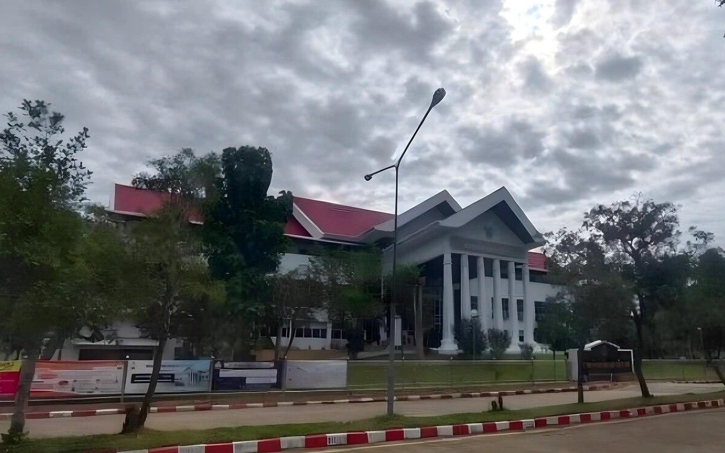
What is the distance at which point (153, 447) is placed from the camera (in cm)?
978

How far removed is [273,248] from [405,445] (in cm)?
2513

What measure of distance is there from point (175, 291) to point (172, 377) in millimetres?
11261

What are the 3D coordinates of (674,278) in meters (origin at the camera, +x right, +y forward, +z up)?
(10.96, 21.10, -1.83)

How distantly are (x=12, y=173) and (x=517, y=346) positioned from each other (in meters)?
50.1

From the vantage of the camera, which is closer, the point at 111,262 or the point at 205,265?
the point at 111,262

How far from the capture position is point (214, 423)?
15.4 meters

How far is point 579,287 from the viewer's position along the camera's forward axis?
22.1 m

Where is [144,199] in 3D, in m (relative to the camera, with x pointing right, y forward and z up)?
(-9.41, 25.93, 1.17)

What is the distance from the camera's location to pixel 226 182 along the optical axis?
115 ft

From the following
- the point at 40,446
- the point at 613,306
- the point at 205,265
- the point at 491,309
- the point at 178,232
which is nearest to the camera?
the point at 40,446

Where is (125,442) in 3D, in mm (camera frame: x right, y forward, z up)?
(-4010, 10141, -3650)

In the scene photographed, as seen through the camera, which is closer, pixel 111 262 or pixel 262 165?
pixel 111 262

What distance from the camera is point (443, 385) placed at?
1175 inches

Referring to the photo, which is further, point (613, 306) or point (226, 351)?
point (226, 351)

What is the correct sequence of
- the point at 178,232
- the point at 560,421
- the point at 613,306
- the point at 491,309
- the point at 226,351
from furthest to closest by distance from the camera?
1. the point at 491,309
2. the point at 226,351
3. the point at 613,306
4. the point at 560,421
5. the point at 178,232

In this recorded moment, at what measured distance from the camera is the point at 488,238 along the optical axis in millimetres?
56862

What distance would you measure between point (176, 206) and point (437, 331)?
44974 millimetres

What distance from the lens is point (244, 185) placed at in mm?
35010

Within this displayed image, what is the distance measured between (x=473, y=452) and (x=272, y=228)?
85.3ft

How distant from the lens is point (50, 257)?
9.53m

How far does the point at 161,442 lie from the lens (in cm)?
1013

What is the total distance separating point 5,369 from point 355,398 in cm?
1297
